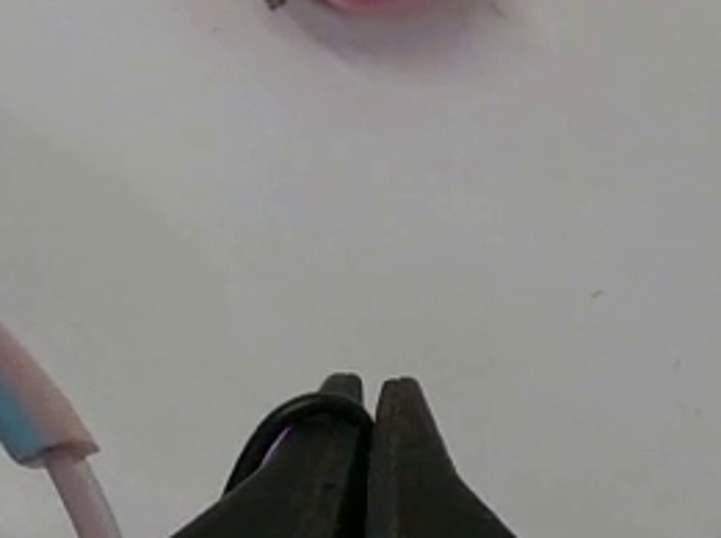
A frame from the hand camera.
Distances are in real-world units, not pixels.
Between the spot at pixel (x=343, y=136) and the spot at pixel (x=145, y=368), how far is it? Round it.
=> approximately 5 in
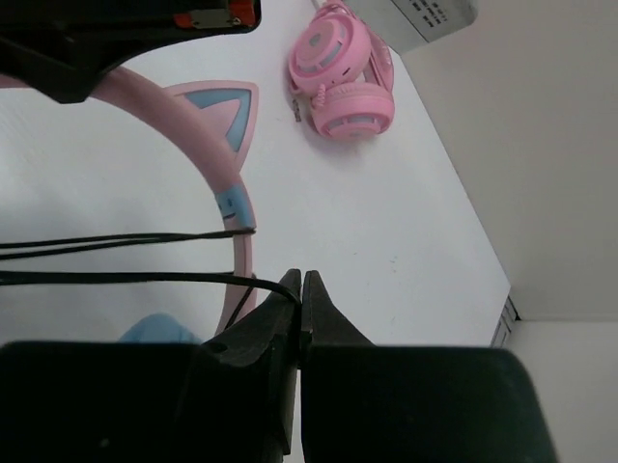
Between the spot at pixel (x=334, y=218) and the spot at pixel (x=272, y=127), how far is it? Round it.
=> approximately 6 in
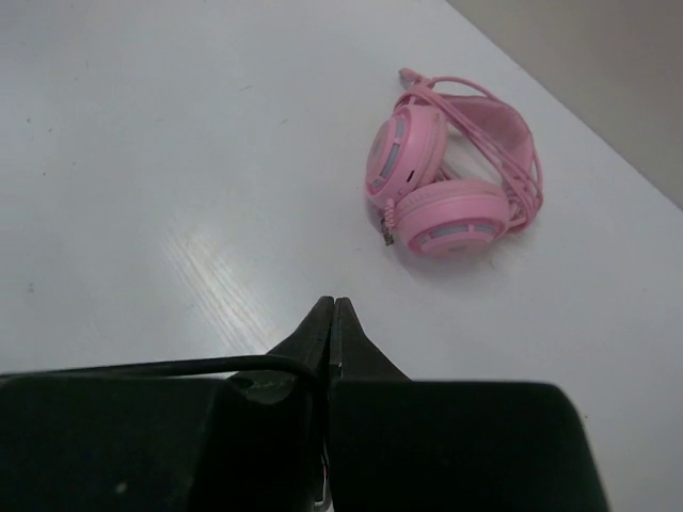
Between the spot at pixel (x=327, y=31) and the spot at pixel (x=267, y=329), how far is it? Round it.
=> approximately 15 in
